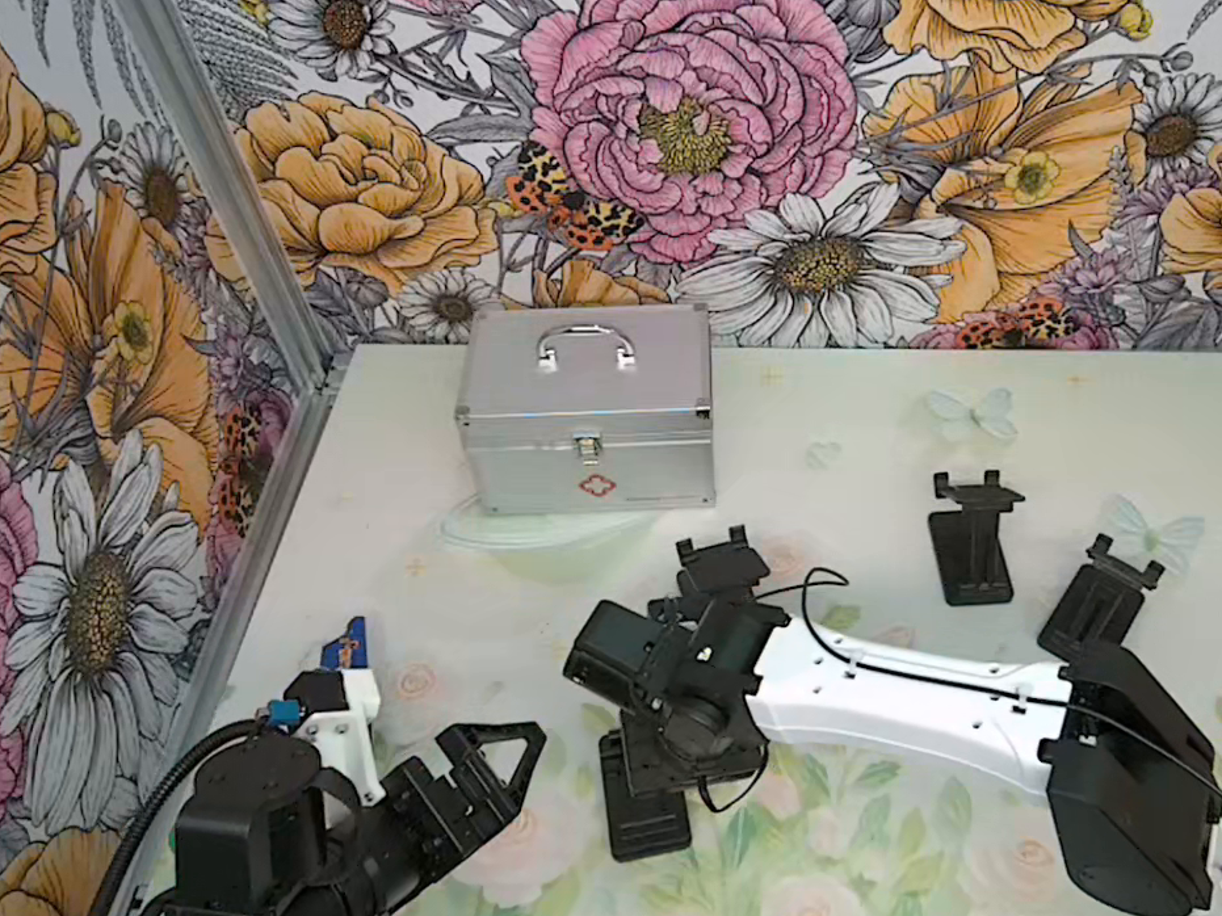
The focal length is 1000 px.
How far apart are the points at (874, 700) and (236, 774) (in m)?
0.33
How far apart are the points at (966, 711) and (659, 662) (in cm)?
21.8
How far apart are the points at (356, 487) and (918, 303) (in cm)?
69.4
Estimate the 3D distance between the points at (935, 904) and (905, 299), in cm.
68.2
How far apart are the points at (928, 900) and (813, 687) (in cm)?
38.2
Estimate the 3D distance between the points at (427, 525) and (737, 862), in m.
0.49
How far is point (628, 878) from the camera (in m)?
0.84
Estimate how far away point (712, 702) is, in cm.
59.8
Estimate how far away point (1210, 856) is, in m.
0.55
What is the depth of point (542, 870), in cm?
85.4
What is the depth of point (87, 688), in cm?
85.0
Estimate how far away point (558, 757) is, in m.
0.91
